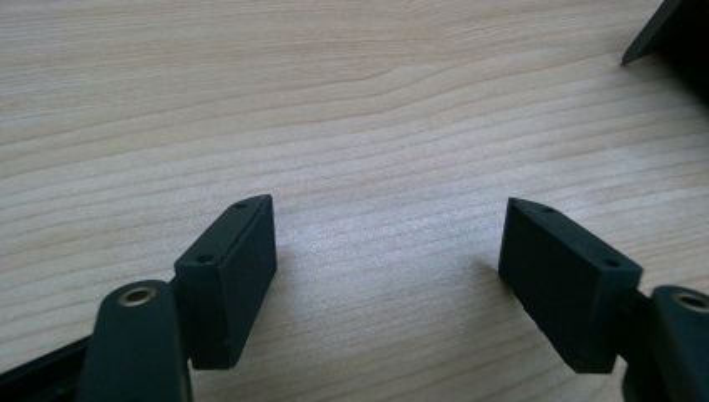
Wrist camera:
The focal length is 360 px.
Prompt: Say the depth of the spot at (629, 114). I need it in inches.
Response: ~5.6 inches

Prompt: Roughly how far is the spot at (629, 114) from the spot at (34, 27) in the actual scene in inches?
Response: ~9.9 inches

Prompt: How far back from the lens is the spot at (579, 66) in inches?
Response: ~6.1 inches

